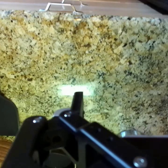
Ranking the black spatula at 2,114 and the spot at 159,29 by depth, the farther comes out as the black spatula at 2,114.
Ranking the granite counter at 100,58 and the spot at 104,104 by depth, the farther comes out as the spot at 104,104.
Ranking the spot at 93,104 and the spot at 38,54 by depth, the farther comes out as the spot at 93,104.
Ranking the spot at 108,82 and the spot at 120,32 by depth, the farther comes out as the spot at 108,82.
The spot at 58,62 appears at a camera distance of 485mm.
